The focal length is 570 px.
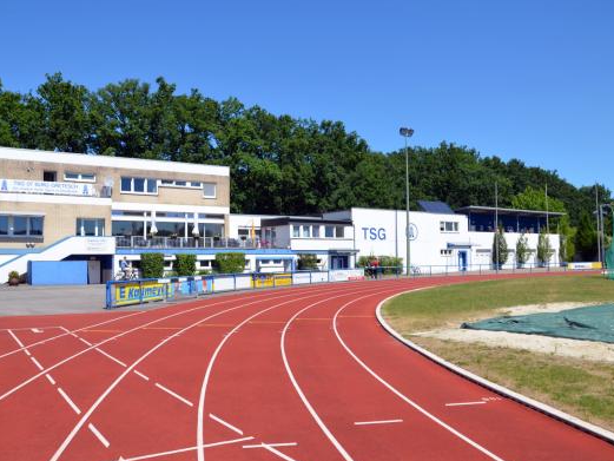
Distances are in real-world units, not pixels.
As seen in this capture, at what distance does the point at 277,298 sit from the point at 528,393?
22784 mm

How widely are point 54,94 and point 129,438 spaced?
63577 mm

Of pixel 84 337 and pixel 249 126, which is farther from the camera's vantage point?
pixel 249 126

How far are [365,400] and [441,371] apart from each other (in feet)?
10.4

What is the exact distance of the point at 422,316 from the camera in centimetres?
2308

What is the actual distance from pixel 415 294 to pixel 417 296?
6.32ft

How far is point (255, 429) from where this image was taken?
916 cm

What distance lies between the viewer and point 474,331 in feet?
60.1

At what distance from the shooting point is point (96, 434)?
351 inches

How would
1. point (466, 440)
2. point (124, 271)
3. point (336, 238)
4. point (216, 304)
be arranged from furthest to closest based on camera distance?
1. point (336, 238)
2. point (124, 271)
3. point (216, 304)
4. point (466, 440)

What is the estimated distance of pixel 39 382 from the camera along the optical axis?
40.5 ft

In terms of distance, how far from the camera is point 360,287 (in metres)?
42.0

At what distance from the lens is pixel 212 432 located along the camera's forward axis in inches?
355

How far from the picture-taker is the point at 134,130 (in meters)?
65.1

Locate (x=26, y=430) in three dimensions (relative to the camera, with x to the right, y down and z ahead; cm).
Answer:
(-453, 324, 908)

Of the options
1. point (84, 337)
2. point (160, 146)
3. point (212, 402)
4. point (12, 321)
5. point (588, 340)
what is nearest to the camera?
point (212, 402)

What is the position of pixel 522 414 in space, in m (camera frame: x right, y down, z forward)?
(3.74, 3.19, 9.93)

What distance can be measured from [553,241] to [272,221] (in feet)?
138

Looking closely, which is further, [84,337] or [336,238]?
[336,238]

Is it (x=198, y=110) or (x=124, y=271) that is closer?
(x=124, y=271)

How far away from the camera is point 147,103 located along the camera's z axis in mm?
69185

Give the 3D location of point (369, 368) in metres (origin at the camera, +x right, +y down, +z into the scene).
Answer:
(1.53, 3.38, 13.95)

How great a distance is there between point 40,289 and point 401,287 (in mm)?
24940
